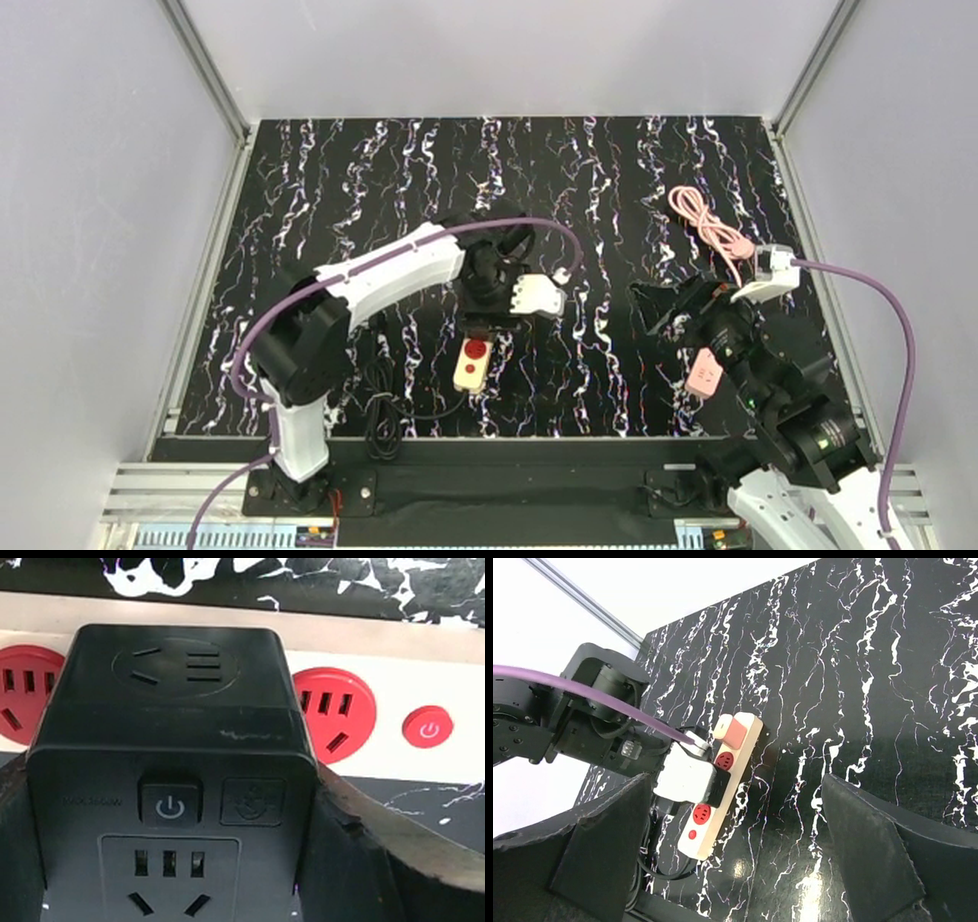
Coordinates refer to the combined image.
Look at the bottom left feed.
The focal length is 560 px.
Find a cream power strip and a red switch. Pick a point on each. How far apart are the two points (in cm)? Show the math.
Cream power strip: pixel (467, 690), depth ≈ 17.0 cm
Red switch: pixel (424, 726), depth ≈ 17.5 cm
Offset across the image ≈ 1.6 cm
Depth offset = 17.5 - 17.0 = 0.5 cm
Total distance = √(offset across the image² + depth offset²) = √(1.6² + 0.5²) = 1.7 cm
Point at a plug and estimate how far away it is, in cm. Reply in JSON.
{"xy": [173, 776], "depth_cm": 11.4}
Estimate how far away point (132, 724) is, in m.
0.116
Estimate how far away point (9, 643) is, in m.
0.166
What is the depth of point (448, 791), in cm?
22.9
